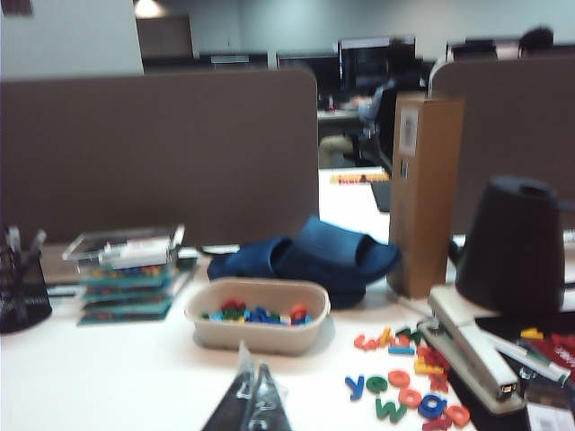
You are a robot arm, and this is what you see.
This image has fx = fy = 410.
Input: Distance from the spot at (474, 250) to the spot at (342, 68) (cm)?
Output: approx 317.5 centimeters
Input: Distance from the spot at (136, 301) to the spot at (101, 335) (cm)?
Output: approx 6.8 centimeters
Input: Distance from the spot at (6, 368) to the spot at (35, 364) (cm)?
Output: approx 3.4 centimeters
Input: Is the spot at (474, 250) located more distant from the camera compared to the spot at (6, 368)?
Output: yes
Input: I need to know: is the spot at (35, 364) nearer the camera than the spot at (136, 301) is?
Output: yes
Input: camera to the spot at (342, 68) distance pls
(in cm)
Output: Depth: 350.5 centimeters.
